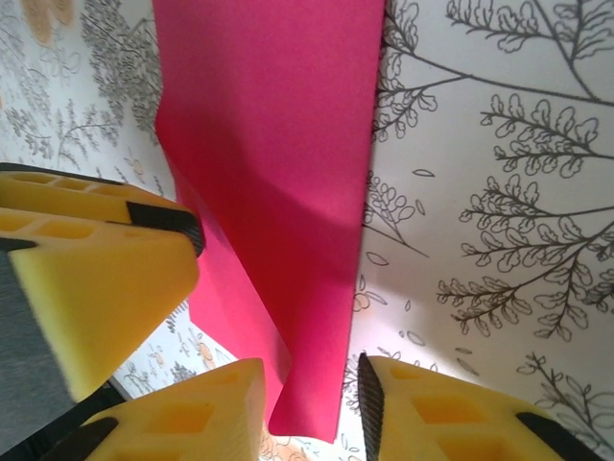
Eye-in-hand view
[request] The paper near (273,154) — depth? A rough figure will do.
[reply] 11 centimeters
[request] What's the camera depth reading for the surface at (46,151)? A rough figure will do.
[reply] 28 centimeters
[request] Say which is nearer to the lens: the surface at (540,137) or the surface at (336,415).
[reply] the surface at (540,137)
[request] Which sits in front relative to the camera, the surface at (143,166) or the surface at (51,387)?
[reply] the surface at (51,387)
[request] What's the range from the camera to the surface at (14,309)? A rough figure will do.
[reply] 7 centimeters
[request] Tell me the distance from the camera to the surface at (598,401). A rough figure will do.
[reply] 7 centimeters
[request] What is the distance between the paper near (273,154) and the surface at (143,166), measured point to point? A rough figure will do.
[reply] 10 centimeters
